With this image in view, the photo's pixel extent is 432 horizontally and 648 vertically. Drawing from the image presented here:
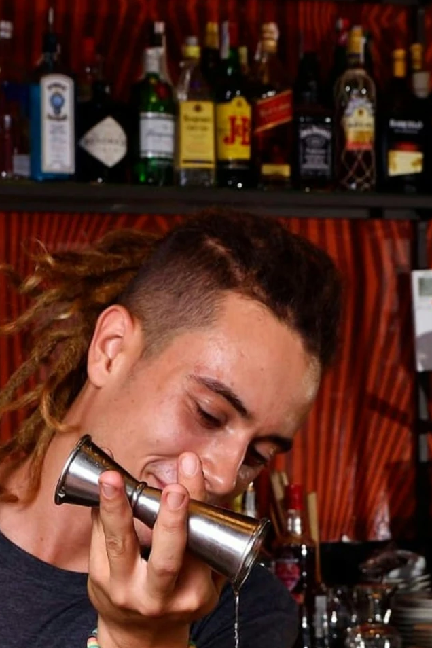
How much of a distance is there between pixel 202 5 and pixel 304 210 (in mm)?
516

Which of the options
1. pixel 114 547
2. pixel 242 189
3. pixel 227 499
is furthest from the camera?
pixel 242 189

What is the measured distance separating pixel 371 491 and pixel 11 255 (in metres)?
1.02

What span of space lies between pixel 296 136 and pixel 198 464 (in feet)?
7.55

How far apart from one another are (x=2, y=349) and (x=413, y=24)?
1.23m

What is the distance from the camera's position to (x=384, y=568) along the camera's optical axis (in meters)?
3.64

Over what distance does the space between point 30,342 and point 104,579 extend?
94.5 inches

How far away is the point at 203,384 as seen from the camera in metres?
1.57

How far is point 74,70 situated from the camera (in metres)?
3.65

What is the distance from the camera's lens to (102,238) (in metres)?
1.87

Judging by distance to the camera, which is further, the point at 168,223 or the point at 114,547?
the point at 168,223

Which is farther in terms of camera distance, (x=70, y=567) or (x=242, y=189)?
(x=242, y=189)

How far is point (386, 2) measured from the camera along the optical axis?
12.7 ft

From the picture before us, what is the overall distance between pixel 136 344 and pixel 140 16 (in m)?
2.17

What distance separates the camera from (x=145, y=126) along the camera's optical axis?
341cm

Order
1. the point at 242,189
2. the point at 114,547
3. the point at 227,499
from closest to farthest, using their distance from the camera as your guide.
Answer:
the point at 114,547
the point at 227,499
the point at 242,189

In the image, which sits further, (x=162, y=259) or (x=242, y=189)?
(x=242, y=189)

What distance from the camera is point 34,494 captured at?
1706 millimetres

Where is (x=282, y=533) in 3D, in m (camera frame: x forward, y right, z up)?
(3.54, 0.14, -0.45)

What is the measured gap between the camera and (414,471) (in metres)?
3.92

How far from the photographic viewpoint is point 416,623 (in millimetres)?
3326

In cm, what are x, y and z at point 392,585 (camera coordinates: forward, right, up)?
(351, 38, -56)

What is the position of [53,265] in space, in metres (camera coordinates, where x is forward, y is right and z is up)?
(1.82, -0.18, 0.06)
